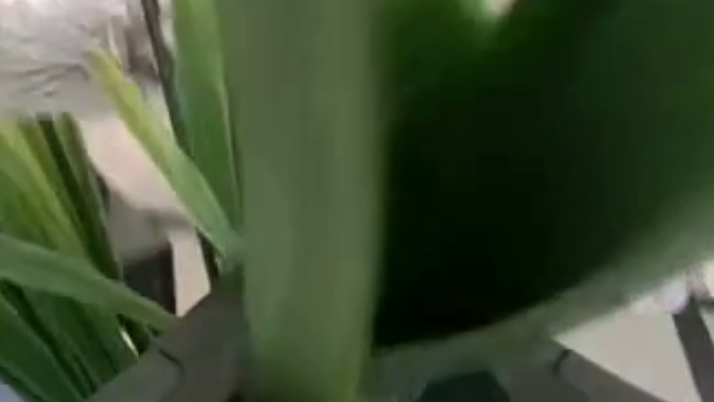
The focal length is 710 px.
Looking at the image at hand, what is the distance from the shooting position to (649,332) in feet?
5.62

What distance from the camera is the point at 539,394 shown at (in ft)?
0.23

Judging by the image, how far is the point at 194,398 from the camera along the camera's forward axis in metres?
0.06

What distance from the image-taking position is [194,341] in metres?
0.07
